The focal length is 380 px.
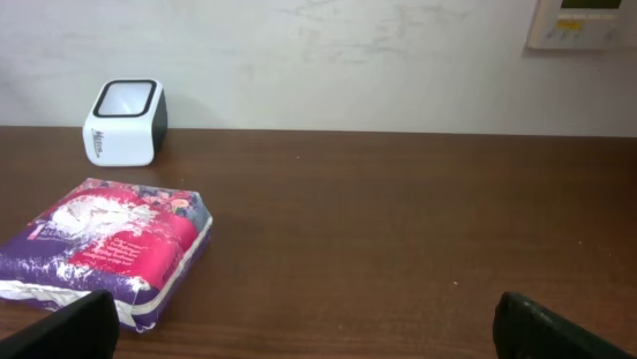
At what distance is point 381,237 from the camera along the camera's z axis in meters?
0.393

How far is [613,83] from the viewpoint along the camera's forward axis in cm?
61.2

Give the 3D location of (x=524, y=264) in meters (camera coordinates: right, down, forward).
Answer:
(0.197, 0.082, 0.367)

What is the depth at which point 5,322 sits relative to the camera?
0.915 ft

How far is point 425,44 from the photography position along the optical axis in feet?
1.872

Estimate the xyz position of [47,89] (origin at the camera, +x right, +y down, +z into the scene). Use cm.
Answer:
(-44.2, -14.7, 58.4)

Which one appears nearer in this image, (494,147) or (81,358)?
(81,358)

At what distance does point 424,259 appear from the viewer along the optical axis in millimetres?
368

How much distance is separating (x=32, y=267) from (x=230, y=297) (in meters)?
0.146

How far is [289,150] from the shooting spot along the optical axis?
0.564 metres

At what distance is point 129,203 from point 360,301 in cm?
21.5

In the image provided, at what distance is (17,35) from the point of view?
1.773 feet

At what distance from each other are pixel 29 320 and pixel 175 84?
1.325ft

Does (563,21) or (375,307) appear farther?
(563,21)

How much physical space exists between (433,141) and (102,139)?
490 millimetres

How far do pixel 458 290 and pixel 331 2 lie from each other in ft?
1.373

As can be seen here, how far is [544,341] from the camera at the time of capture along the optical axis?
77 mm

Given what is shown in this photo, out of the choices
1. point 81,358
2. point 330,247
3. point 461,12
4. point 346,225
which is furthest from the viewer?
point 461,12

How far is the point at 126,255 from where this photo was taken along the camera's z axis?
26.7 cm

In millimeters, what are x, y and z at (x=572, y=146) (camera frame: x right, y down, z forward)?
(413, -55, 622)

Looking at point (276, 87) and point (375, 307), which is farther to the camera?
point (276, 87)

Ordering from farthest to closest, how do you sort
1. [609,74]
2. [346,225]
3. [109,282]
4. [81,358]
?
[609,74], [346,225], [109,282], [81,358]

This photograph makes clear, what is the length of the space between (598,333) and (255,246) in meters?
0.295
